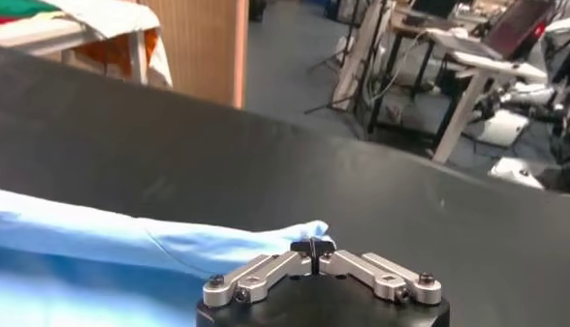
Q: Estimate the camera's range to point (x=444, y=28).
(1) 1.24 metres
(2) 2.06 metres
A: (2) 2.06 metres
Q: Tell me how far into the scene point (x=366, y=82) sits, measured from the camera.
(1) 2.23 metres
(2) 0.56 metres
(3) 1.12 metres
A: (1) 2.23 metres
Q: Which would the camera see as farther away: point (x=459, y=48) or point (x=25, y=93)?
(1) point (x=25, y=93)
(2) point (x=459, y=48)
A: (2) point (x=459, y=48)
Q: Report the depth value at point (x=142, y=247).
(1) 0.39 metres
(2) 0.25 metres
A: (2) 0.25 metres
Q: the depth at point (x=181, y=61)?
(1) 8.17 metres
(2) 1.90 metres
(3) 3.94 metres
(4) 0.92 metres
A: (2) 1.90 metres
